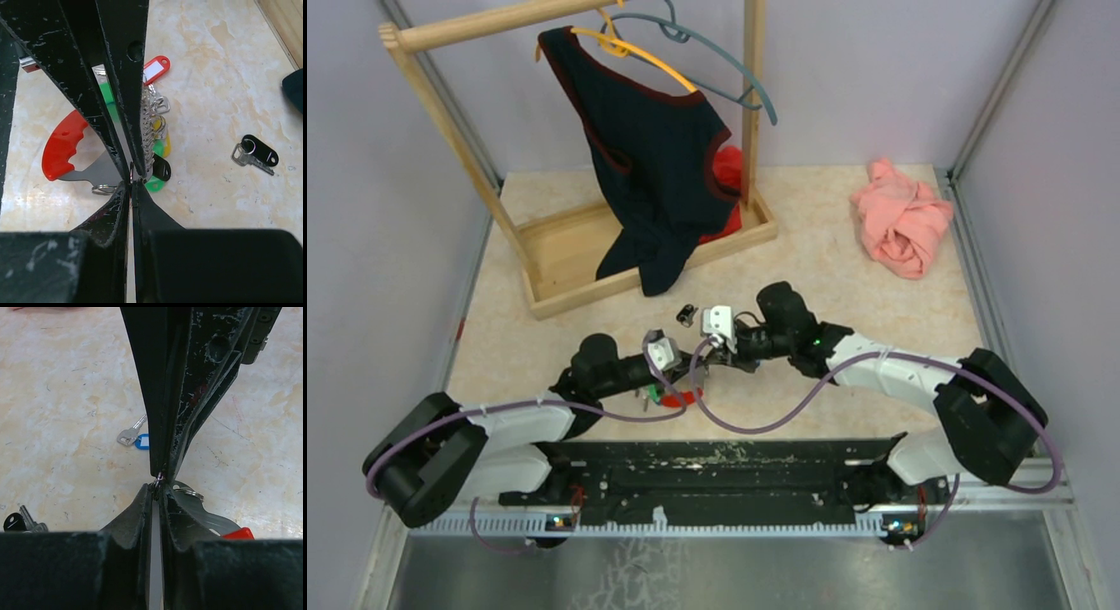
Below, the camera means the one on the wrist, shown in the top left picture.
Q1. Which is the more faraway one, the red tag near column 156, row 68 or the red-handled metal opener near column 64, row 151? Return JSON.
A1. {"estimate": "red tag"}

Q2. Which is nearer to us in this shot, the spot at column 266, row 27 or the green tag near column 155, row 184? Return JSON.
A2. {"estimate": "green tag near column 155, row 184"}

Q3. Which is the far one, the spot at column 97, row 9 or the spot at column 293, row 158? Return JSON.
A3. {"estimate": "spot at column 293, row 158"}

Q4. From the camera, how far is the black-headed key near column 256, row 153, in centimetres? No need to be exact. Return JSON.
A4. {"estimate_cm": 28}

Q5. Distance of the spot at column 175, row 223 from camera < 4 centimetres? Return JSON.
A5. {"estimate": false}

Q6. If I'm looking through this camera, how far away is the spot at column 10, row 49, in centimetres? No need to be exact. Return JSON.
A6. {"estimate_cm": 29}

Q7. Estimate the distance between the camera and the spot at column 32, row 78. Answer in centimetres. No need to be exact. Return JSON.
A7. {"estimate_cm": 26}

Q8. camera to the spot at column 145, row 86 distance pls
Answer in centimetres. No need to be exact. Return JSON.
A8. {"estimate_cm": 28}

